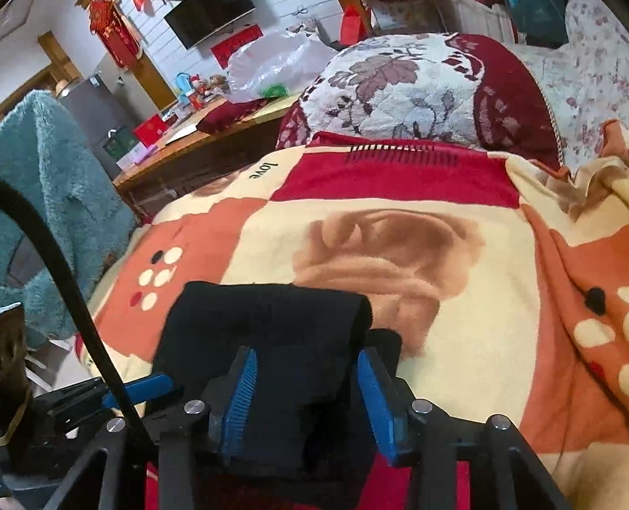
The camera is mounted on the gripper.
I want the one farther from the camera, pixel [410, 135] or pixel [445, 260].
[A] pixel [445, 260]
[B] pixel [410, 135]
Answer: [B] pixel [410, 135]
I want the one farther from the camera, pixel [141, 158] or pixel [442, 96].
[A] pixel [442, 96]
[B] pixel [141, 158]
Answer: [B] pixel [141, 158]
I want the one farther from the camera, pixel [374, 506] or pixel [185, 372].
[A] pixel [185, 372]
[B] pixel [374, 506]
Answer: [A] pixel [185, 372]
